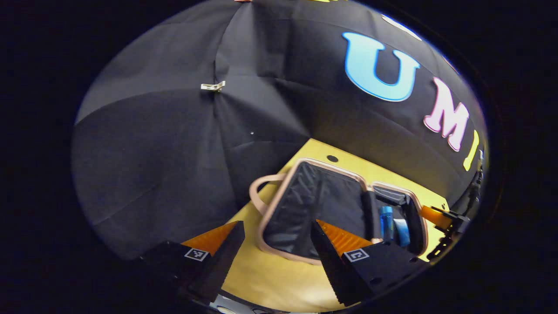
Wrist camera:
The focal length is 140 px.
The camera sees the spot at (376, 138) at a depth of 52 centimeters.
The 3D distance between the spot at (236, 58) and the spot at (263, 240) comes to 69 centimeters.
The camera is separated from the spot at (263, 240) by 20 centimeters.
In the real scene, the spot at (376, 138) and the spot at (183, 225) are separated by 104 centimeters, point to point.
